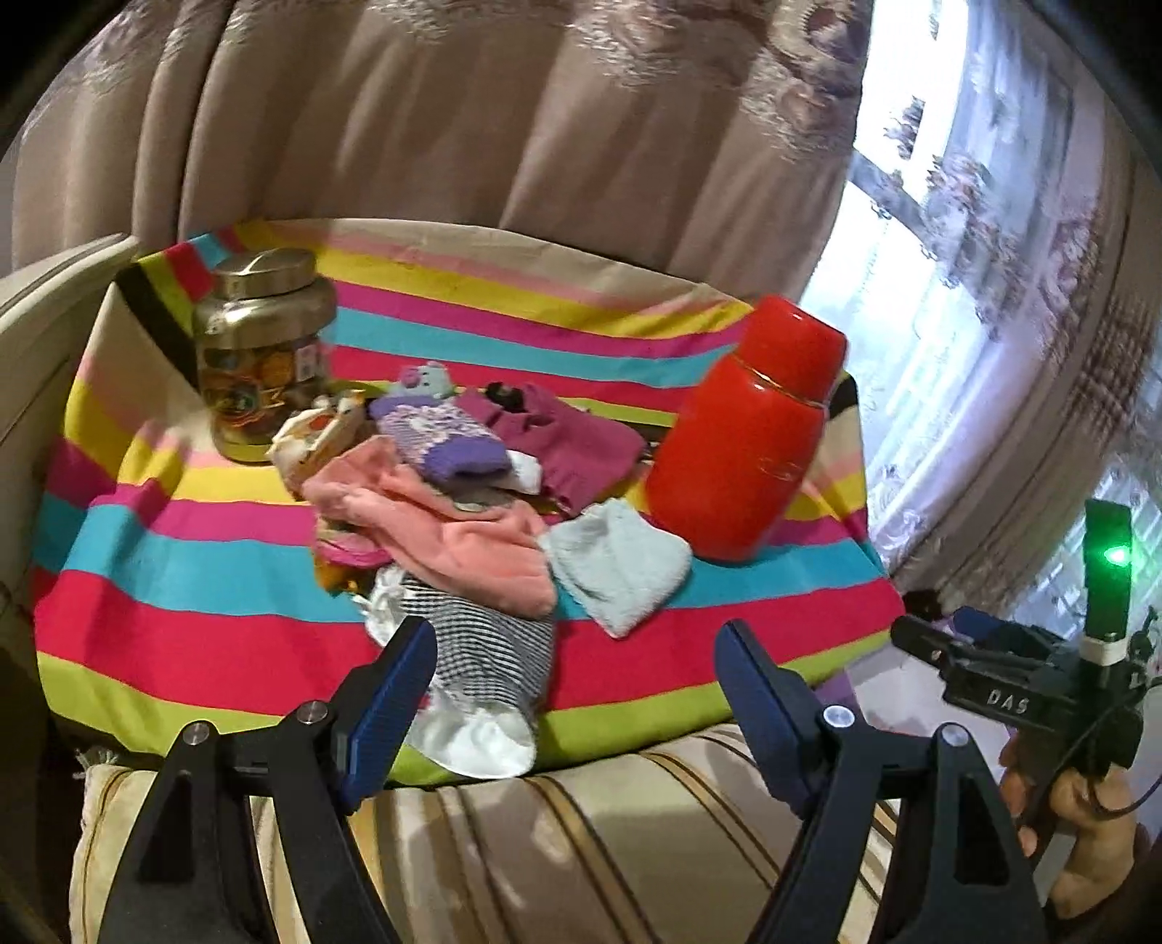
What would you say the width of the pale blue folded cloth at pixel 618,563 is (centimeters)?
=> 9.9
